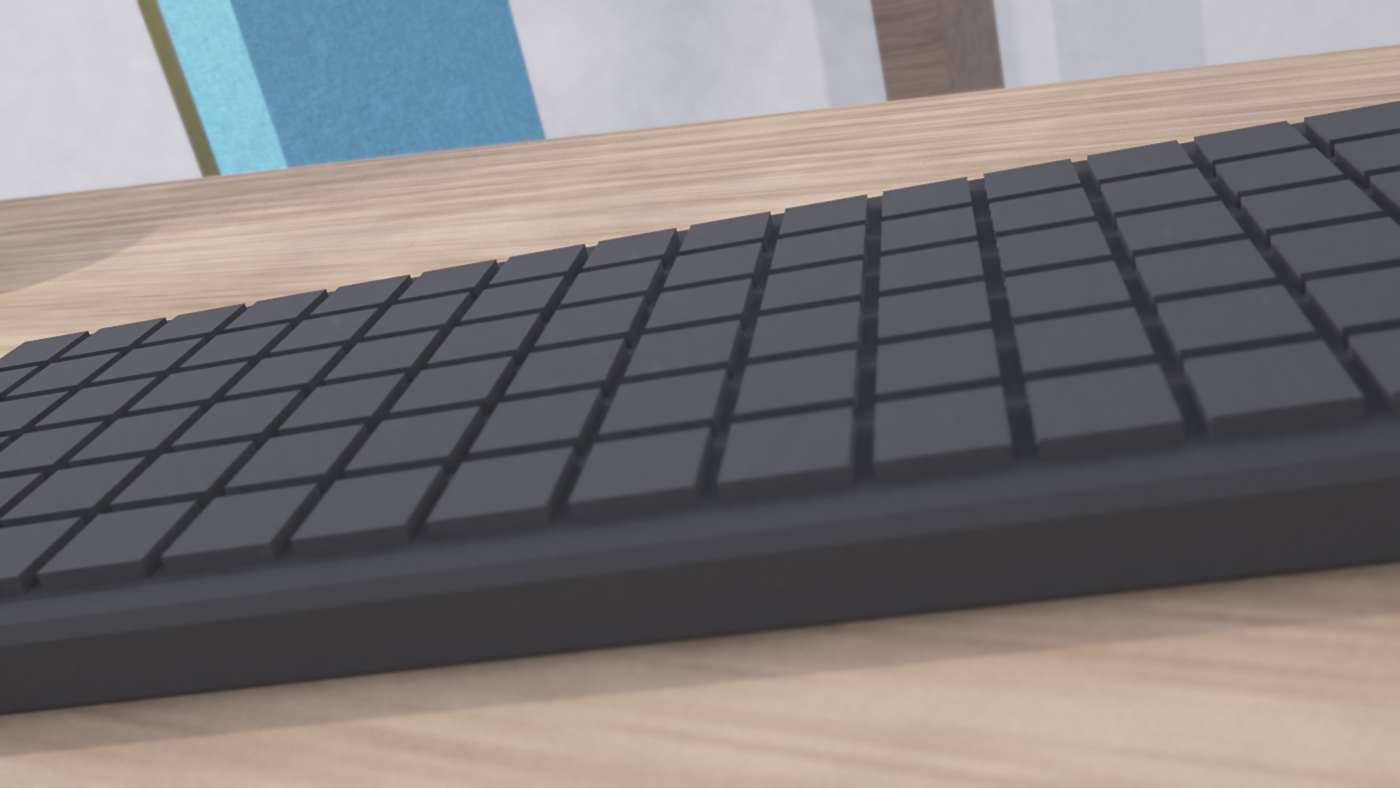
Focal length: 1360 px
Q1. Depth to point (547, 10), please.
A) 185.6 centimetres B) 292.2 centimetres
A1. B

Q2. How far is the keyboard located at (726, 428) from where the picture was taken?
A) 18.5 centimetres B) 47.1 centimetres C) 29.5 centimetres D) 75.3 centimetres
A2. A

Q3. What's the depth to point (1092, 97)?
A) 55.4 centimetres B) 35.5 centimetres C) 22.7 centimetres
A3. B

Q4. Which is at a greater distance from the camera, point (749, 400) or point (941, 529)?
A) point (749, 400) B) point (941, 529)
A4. A

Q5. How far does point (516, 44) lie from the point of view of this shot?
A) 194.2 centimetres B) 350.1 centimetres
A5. A

